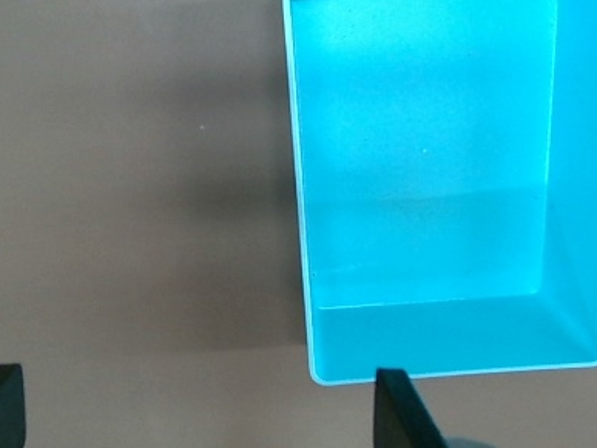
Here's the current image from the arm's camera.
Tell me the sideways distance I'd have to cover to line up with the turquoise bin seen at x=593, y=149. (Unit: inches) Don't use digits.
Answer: right: eleven inches
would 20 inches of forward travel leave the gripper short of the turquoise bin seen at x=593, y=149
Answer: nope
